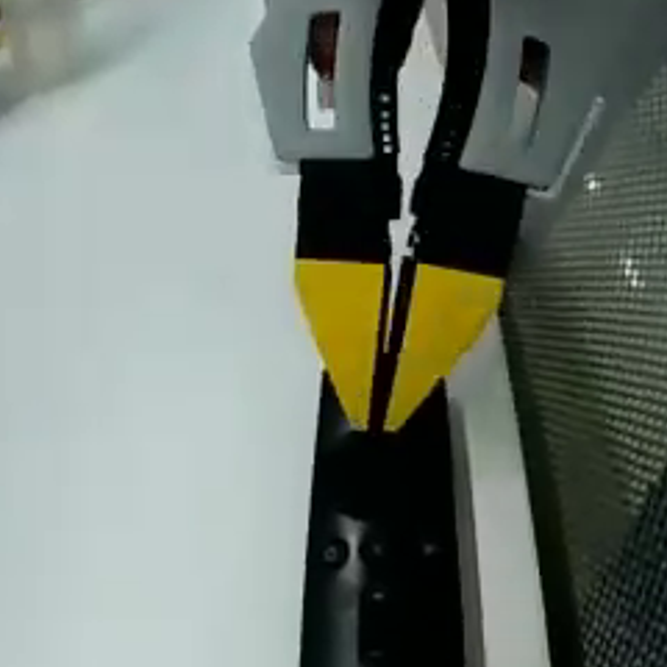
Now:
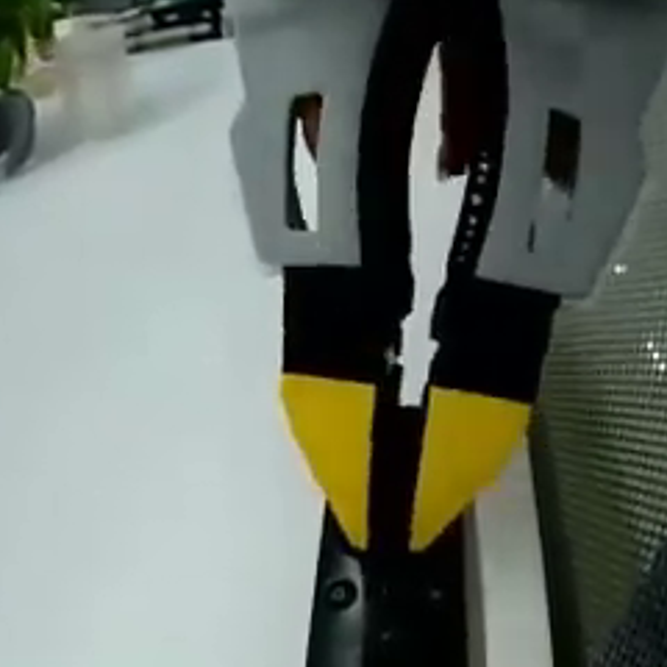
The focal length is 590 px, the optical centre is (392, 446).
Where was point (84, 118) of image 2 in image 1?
[35, 68]
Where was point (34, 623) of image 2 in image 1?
[24, 613]
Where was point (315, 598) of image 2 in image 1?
[308, 566]
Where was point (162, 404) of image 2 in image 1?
[134, 365]
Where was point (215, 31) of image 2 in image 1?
out of view
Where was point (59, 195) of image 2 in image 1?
[15, 150]
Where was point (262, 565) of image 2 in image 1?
[251, 532]
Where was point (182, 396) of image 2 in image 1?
[154, 354]
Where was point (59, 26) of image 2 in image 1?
out of view
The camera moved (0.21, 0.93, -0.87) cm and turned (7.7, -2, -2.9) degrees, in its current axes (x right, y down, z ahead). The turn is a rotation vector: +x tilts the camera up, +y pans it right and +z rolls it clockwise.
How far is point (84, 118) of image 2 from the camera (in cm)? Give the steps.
Same point in image 1: (35, 68)
Lens distortion: too large to triangulate
Estimated depth ≈ 48.9 cm
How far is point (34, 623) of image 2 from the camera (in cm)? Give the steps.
Same point in image 1: (24, 613)
Lens distortion: too large to triangulate
Estimated depth ≈ 15.0 cm
